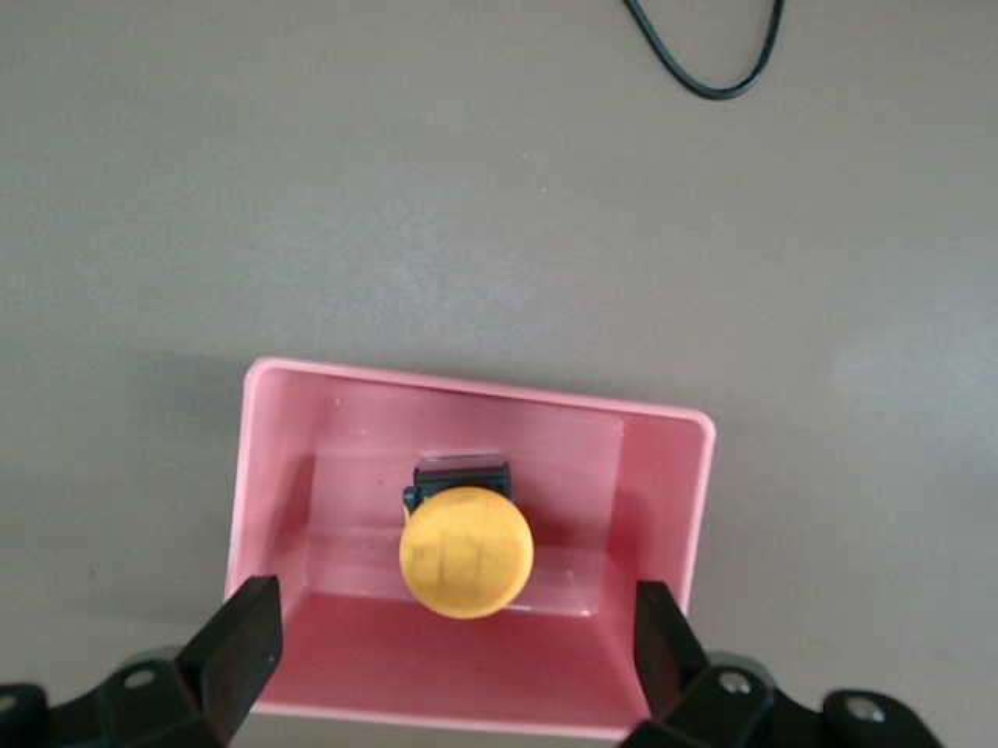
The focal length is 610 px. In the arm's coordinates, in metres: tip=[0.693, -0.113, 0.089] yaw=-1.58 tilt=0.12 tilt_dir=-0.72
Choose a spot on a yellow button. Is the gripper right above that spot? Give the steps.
Yellow button: at (465, 552)
Going straight down, the gripper lands at: (462, 584)
Offset right in the image ≈ 0.001 m
Offset up in the image ≈ 0.009 m
Image right, in the arm's axes = (cos(yaw), sin(yaw)) = (cos(-1.58), sin(-1.58)) = (-0.009, -1.000)
Image up, in the arm's axes = (-sin(yaw), cos(yaw)) = (1.000, -0.009)
Move = offset right · image right + offset up · image up = 0.001 · (-0.009, -1.000) + 0.009 · (1.000, -0.009) = (0.009, -0.001) m
New position = tip + move = (0.693, -0.113) + (0.009, -0.001) = (0.702, -0.114) m
Length of the move = √(0.009² + (-0.001)²) = 0.009 m
Lined up (within 0.02 m)? 0.009 < 0.02, so yes
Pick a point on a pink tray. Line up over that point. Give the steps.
Pink tray: at (608, 471)
Going straight down, the gripper lands at: (462, 584)
Offset right in the image ≈ 0.065 m
Offset up in the image ≈ 0.017 m
Image right, in the arm's axes = (cos(yaw), sin(yaw)) = (cos(-1.58), sin(-1.58)) = (-0.009, -1.000)
Image up, in the arm's axes = (-sin(yaw), cos(yaw)) = (1.000, -0.009)
Move = offset right · image right + offset up · image up = 0.065 · (-0.009, -1.000) + 0.017 · (1.000, -0.009) = (0.016, -0.065) m
New position = tip + move = (0.693, -0.113) + (0.016, -0.065) = (0.709, -0.178) m
Length of the move = √(0.016² + (-0.065)²) = 0.067 m
Lined up already (within 0.02 m)? 0.067 ≥ 0.02, so no
